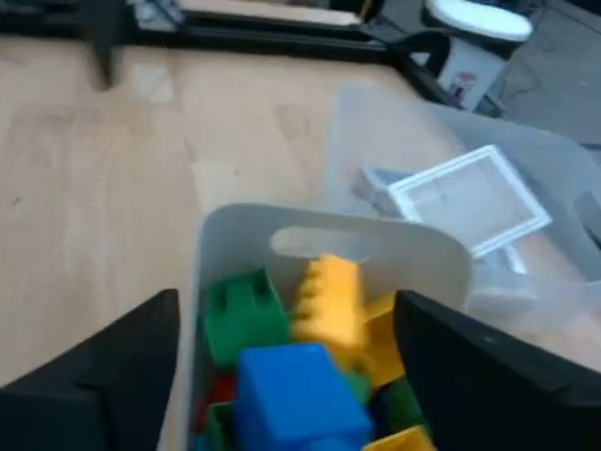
| the green block at column 242, row 315 horizontal offset from tool tip (centimeters) | left 1.4 |
| the green block at column 242, row 315 up/down from approach axis (gripper frame) (centimeters) | down 3.5 |
| forward gap from the gripper tips along the tool axis to the green block at column 242, row 315 (centimeters) | 5.3 |
